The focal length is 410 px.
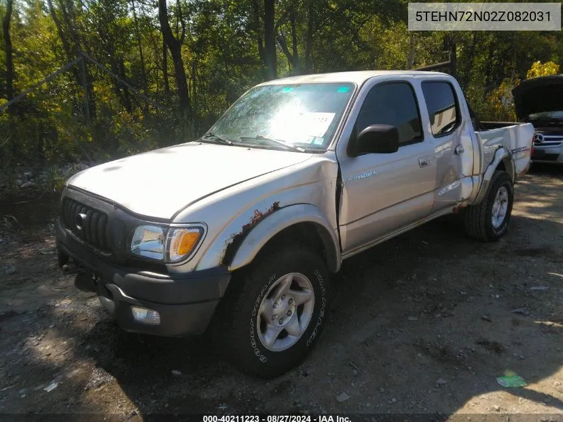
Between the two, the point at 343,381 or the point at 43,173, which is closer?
the point at 343,381

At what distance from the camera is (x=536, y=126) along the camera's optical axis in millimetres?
9369

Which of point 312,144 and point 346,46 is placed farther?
point 346,46

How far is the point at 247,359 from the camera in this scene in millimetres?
2430

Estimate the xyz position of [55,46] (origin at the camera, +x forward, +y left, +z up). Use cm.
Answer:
(1293, 707, 515)

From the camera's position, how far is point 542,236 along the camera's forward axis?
5089 mm

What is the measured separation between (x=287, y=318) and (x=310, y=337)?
23cm

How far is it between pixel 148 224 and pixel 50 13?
12497 mm

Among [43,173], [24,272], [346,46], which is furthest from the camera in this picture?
[346,46]

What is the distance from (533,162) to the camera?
934cm

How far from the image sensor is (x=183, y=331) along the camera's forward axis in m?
2.21

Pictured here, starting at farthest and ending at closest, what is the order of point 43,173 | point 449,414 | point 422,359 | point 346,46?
1. point 346,46
2. point 43,173
3. point 422,359
4. point 449,414

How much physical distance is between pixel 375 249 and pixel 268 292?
2.55m

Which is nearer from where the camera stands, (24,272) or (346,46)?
(24,272)

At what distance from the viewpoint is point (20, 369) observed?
2735mm

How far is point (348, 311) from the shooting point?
3467mm

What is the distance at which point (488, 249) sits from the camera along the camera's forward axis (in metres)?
4.75

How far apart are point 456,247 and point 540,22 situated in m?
17.9

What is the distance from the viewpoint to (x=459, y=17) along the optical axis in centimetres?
1672

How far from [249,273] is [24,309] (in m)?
2.29

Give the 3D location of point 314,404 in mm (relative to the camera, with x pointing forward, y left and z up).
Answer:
(2418, -194, -1127)

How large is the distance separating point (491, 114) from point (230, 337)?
11.5 meters

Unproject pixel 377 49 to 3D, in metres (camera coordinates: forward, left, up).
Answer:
(16.37, -3.81, 6.40)
